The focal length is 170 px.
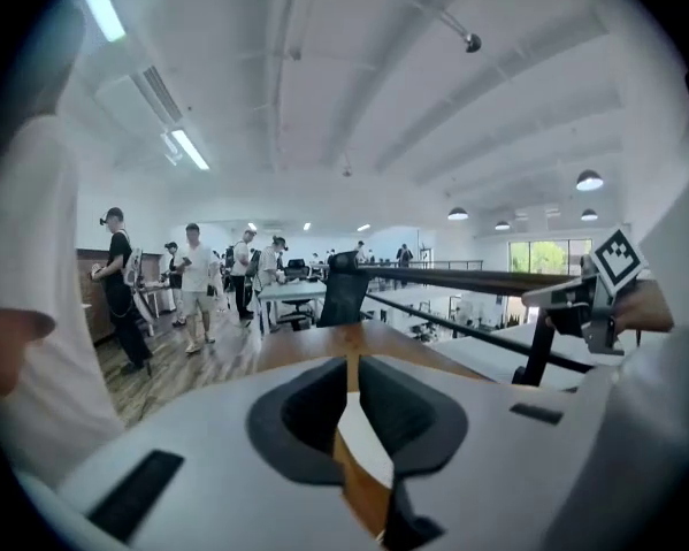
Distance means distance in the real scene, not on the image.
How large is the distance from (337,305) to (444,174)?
183.88 inches

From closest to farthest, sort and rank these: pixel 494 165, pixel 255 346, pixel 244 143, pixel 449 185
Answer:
pixel 255 346 < pixel 244 143 < pixel 494 165 < pixel 449 185

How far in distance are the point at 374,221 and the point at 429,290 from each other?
9.515ft

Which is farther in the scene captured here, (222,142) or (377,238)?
(377,238)

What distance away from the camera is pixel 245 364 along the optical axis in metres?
1.67

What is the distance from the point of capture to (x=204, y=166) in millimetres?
2190

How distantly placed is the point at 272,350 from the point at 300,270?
103.15 inches

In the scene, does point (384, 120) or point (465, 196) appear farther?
point (465, 196)

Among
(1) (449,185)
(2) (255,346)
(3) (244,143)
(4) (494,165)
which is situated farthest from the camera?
(1) (449,185)

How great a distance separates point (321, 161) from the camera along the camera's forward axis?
3.69 metres

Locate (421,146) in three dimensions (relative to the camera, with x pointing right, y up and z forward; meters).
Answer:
(1.684, 2.852, 3.079)

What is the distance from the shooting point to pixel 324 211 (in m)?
4.34

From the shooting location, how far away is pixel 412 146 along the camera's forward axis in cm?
294.6

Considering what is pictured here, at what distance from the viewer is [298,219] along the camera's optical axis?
13.843 feet

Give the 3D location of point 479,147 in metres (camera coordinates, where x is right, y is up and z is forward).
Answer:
(2.977, 2.847, 2.687)

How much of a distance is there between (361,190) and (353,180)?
13.93 inches

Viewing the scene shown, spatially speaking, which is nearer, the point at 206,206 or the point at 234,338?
the point at 234,338

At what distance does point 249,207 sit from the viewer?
3.69 m

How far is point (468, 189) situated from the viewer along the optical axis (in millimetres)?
4230

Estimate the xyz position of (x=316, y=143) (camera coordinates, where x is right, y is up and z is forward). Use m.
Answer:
(-0.583, 2.701, 3.001)

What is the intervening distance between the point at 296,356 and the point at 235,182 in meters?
4.45

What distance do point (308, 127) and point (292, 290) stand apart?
2.90m

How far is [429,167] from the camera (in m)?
3.87
